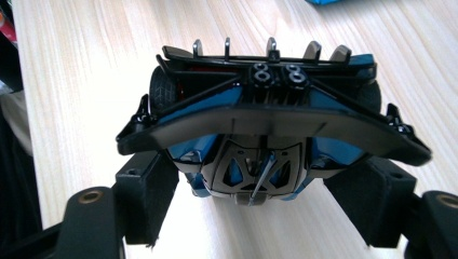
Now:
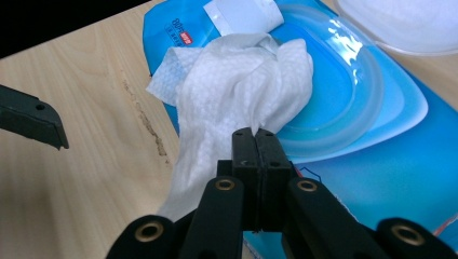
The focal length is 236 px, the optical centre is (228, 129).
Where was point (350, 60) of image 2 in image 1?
out of view
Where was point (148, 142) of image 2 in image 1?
out of view
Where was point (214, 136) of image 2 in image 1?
out of view
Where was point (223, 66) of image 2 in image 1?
out of view
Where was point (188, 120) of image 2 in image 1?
out of view
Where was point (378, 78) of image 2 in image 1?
out of view
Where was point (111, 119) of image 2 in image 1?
out of view
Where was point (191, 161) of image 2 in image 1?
out of view
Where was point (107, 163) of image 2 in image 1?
out of view
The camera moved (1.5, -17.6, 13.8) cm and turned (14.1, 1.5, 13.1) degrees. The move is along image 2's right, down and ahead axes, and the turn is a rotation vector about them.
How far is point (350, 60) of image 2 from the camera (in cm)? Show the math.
In image 1: out of view, so can't triangulate
Estimated depth ≈ 12.4 cm
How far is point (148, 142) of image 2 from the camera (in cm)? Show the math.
In image 1: out of view, so can't triangulate
Estimated depth ≈ 18.7 cm
